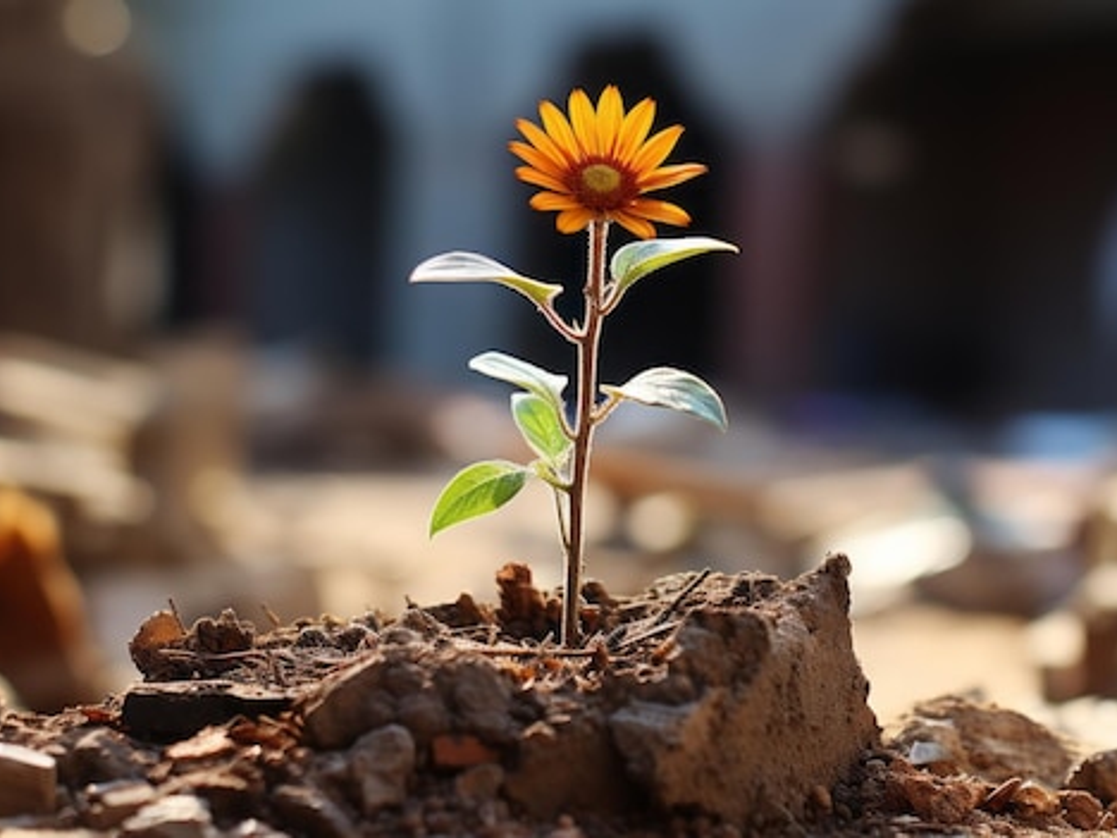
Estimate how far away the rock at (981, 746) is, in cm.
93.9
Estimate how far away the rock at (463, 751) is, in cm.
70.7
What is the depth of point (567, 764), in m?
0.712
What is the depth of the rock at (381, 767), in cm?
69.7
